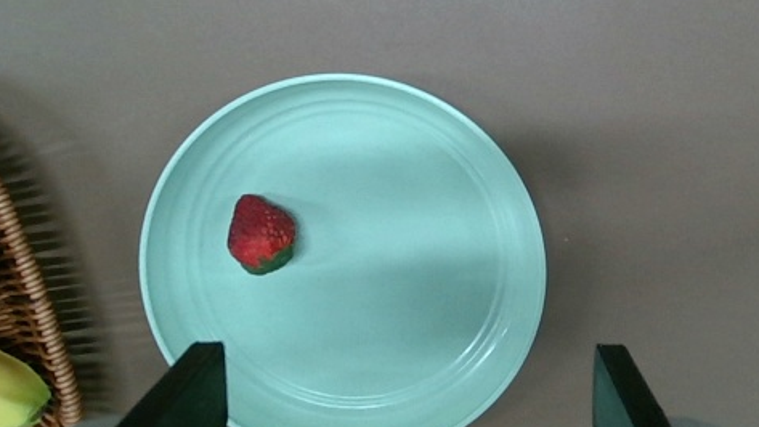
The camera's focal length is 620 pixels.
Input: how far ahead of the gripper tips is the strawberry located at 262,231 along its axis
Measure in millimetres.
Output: 131 millimetres.
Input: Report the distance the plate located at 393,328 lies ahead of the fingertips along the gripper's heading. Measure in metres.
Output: 0.158 metres.
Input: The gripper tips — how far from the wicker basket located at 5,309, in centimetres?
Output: 27.8 centimetres.
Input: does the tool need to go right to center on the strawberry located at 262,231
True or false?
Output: False.
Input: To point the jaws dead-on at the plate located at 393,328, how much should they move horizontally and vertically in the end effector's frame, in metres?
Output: Left 0.020 metres, down 0.060 metres.
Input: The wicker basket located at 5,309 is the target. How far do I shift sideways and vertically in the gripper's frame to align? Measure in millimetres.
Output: Left 225 millimetres, down 50 millimetres.
